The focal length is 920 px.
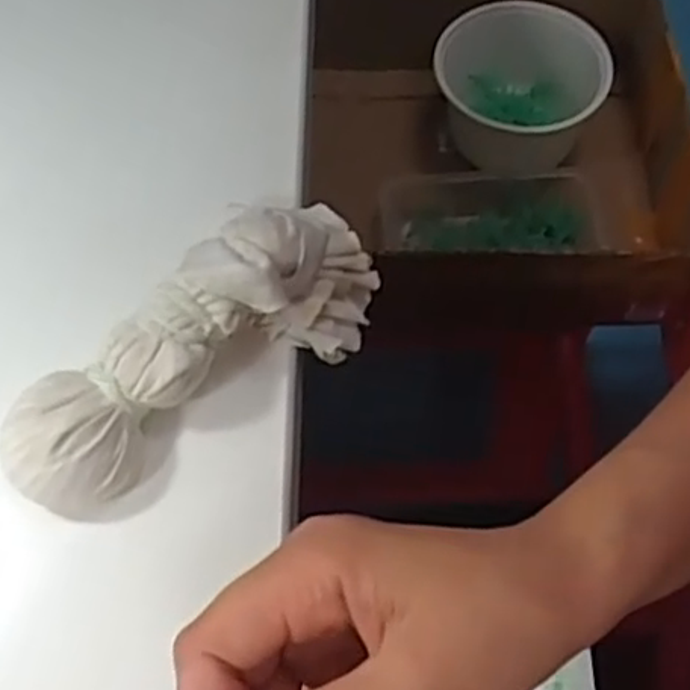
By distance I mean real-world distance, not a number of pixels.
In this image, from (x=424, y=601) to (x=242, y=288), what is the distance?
0.499 ft

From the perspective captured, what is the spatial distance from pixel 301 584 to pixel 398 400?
756 millimetres

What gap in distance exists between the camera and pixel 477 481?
1003 millimetres

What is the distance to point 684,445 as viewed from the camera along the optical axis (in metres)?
0.290

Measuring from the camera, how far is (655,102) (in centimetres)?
72.7

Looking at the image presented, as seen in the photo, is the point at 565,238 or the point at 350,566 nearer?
the point at 350,566

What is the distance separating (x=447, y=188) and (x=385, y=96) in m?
0.130

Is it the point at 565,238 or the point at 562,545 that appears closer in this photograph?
the point at 562,545

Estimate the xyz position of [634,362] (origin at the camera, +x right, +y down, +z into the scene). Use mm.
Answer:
(320, 19, 998)

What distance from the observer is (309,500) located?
95.0 centimetres

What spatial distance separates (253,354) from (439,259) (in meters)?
0.245

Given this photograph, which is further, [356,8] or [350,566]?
[356,8]

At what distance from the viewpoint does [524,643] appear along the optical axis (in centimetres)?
23.9

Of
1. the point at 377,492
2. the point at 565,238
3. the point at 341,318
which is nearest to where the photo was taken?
the point at 341,318

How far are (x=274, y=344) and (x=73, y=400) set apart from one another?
8.4cm

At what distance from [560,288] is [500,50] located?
24.8cm

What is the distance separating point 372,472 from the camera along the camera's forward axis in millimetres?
965

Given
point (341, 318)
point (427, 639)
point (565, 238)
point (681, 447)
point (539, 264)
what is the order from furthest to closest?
point (565, 238), point (539, 264), point (341, 318), point (681, 447), point (427, 639)

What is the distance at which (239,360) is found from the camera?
389 mm

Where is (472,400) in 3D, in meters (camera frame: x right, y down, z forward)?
(0.140, 0.060, 0.998)

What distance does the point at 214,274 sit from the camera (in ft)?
1.142

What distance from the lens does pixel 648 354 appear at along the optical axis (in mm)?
992

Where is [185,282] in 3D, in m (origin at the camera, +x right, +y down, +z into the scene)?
(-0.060, -0.024, 0.352)
